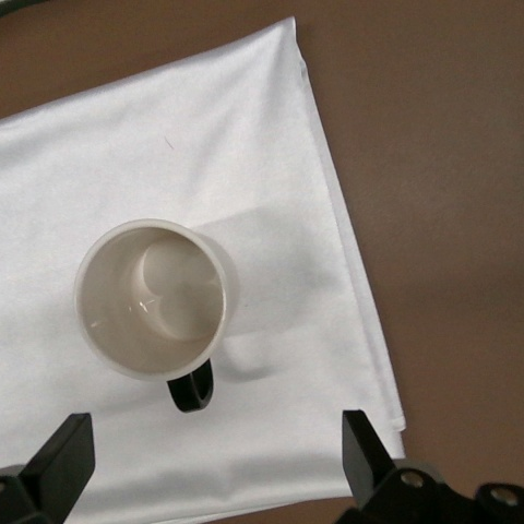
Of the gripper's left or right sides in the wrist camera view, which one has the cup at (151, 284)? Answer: left
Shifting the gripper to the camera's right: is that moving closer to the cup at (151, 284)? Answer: no
